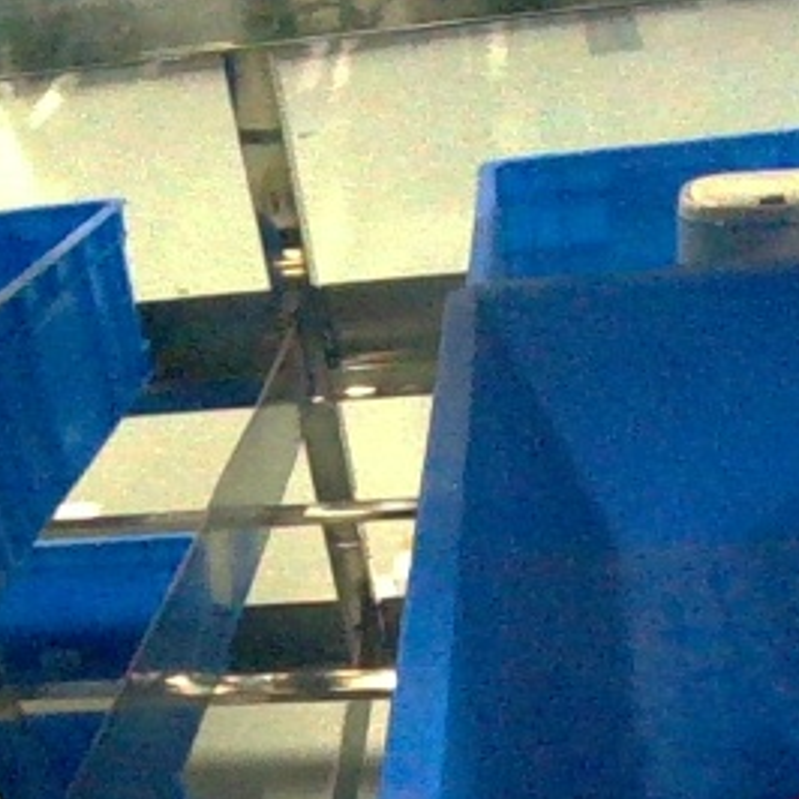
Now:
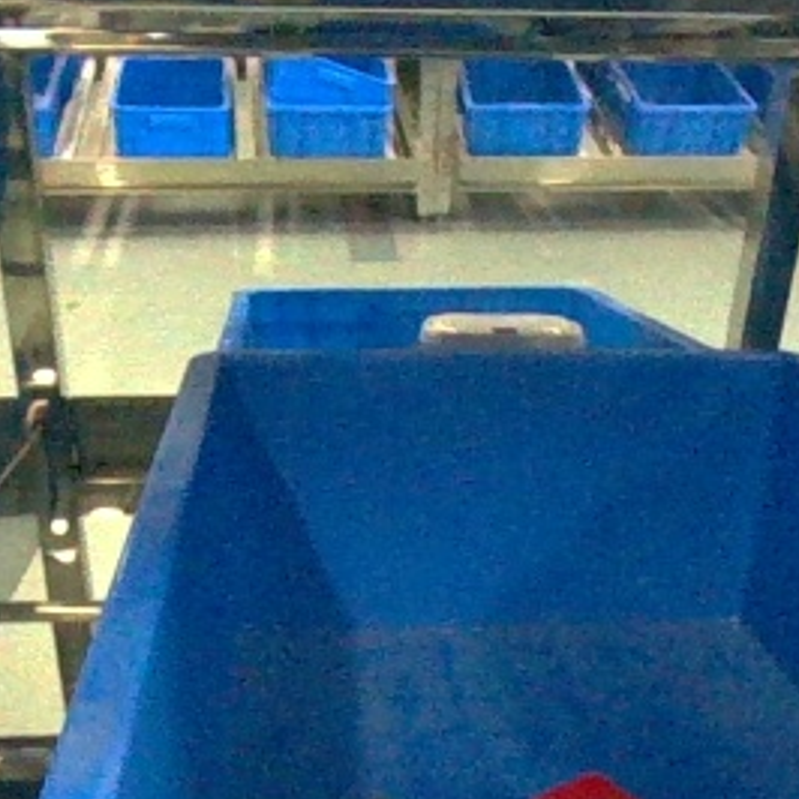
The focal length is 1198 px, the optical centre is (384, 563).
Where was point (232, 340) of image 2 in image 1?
[484, 245]
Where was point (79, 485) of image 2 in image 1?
[334, 371]
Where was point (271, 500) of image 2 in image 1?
[535, 431]
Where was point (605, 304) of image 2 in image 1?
out of view
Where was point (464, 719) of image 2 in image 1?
[737, 655]
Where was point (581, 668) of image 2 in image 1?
out of view
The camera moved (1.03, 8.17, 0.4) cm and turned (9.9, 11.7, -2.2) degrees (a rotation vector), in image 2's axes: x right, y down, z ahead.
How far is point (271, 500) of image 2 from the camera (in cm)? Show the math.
Same point in image 1: (535, 431)
Lens distortion: small
With the camera's turn undone = (535, 431) rotated by (-9.9, -11.7, 2.2) degrees = (290, 641)
Parallax in y = 641 - 500 = 141 px
Pixels from centre = 641 - 563 = 78 px
Depth = (focal length · move down - pixels from centre · move ahead) / parallax = (1198 · 8.17 - 78 · 0.4) / 141 = (9787.66 - 31.2) / 141 = 9756.46 / 141 = 69.2 cm
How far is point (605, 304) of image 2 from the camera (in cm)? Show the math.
Same point in image 1: out of view, so can't triangulate
Estimated depth ≈ 102.1 cm
